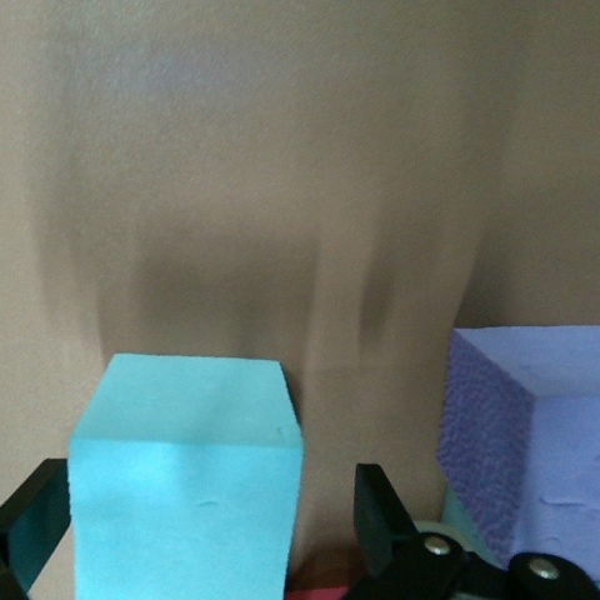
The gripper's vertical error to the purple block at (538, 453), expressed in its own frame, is 2.6 centimeters up.
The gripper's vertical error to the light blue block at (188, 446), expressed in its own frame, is 3.0 centimeters up.
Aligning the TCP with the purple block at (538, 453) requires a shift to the right.
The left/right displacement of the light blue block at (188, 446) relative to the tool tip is 0.4 centimeters to the left.
